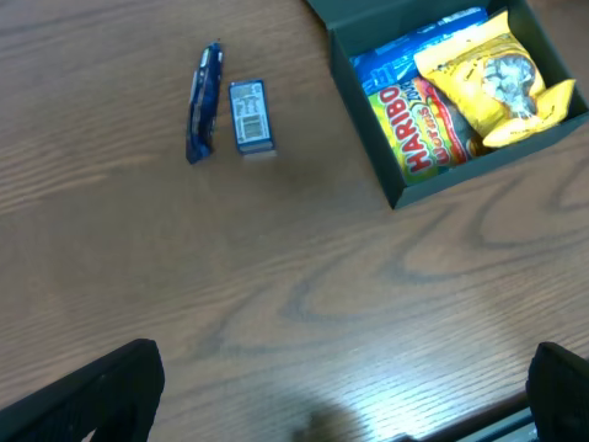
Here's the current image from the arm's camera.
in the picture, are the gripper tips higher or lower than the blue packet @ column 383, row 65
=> lower
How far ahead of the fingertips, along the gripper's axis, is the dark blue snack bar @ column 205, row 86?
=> 389 millimetres
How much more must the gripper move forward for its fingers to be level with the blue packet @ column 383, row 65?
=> 387 millimetres
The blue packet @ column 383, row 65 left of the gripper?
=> nope
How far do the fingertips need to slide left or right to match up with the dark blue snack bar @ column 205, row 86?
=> 149 millimetres to the left
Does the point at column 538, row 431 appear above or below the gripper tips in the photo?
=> below
